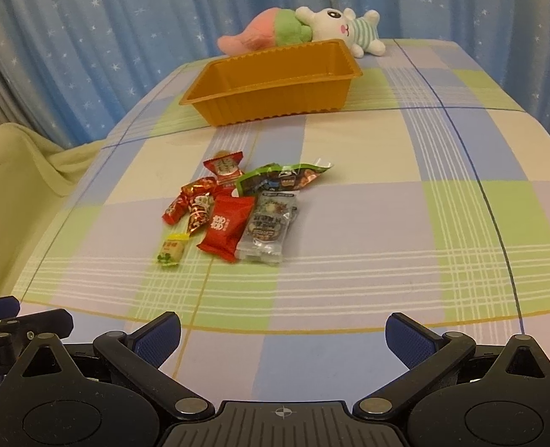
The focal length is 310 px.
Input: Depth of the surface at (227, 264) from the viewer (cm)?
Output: About 30.8 cm.
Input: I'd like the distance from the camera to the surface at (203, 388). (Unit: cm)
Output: Somewhere near 22.6 cm.
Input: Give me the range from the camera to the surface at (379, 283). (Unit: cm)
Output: 25.8 cm.
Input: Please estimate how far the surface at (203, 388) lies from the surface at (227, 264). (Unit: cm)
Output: Looks like 12.5 cm.
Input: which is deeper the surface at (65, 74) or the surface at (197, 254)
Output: It would be the surface at (65, 74).
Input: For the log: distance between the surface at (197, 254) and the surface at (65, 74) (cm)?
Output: Approximately 116.4 cm.
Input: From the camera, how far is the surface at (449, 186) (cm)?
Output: Roughly 31.4 cm from the viewpoint.
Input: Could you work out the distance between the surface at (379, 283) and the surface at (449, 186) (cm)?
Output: I'd say 15.2 cm.
